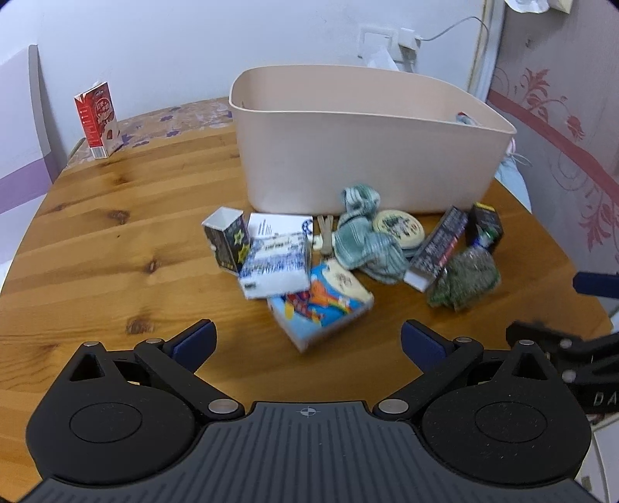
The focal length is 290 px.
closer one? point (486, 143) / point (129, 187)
point (486, 143)
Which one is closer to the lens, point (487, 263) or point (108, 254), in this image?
point (487, 263)
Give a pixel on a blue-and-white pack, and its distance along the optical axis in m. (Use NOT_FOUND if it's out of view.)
(277, 267), 0.193 metres
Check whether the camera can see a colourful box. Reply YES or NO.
YES
